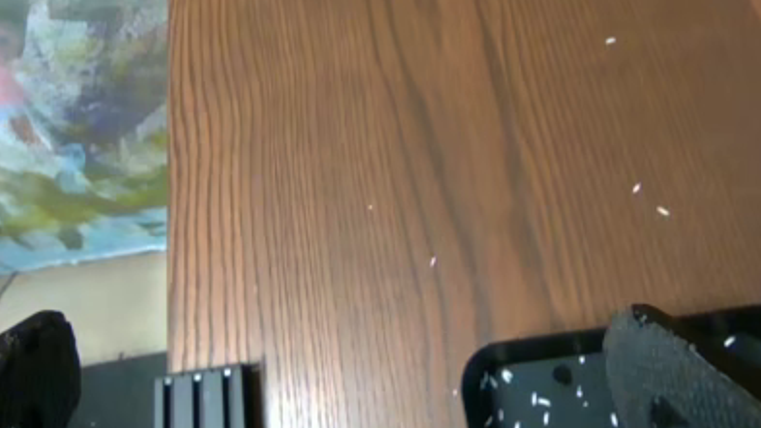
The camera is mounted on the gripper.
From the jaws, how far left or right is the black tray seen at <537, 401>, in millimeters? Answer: 119 to the right
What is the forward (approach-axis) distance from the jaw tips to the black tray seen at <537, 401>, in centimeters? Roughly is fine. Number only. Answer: 19
